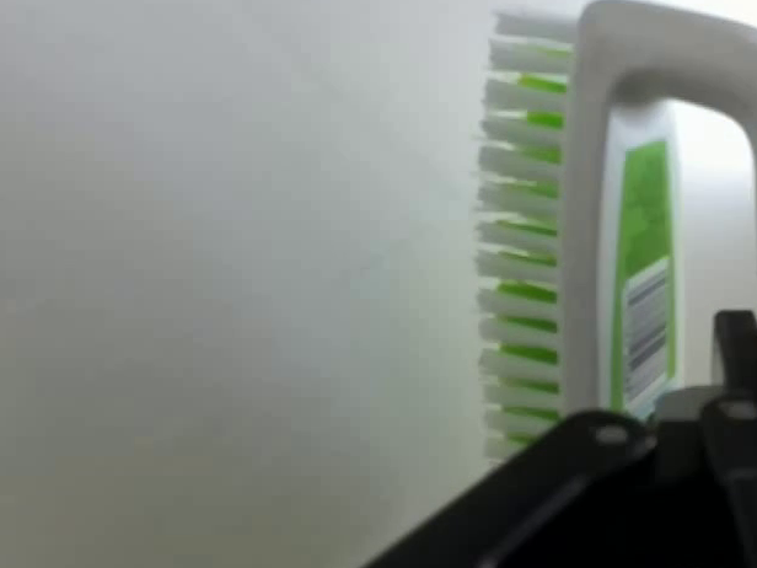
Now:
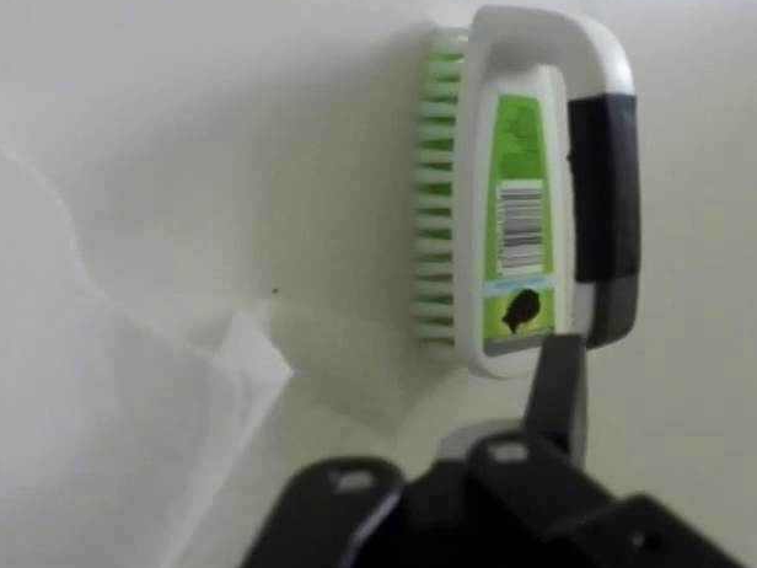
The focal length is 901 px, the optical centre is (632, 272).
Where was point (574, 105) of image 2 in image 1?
moved
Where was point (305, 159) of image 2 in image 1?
[131, 386]
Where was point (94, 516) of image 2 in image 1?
out of view
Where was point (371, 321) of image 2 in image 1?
out of view
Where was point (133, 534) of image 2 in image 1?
out of view
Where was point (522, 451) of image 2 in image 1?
on the gripper
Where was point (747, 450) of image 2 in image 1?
out of view
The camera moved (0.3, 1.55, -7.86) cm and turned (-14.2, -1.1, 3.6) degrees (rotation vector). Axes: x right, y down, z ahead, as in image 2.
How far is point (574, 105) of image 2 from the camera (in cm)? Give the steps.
Match in image 1: it moved, so can't triangulate
Estimated depth ≈ 22.9 cm
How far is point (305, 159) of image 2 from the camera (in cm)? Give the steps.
Match in image 1: (131, 386)
Lens distortion: small
With the camera's turn undone = (131, 386) rotated by (14.2, 1.1, -3.6) degrees = (157, 192)
Disparity in x = 157 − 305 = -148 px
Pixels from centre = 157 − 632 = -475 px
Depth = (focal length × move right − pixels from centre × move ahead) ÷ disparity = (901 × 0.3 − (-475) × (-7.86)) ÷ (-148) = (270.3 − 3733.5) ÷ (-148) = -3463.2 ÷ (-148) = 23.4 cm
